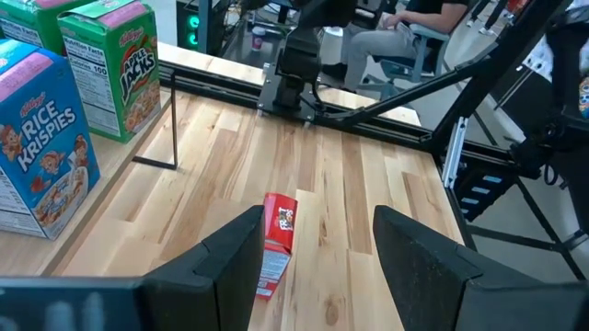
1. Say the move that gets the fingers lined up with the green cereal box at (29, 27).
22.5 centimeters to the left / 8.1 centimeters up
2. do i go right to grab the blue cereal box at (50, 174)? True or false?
false
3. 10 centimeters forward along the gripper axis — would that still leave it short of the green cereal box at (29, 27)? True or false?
true
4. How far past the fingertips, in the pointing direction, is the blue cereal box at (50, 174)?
about 9.7 centimeters
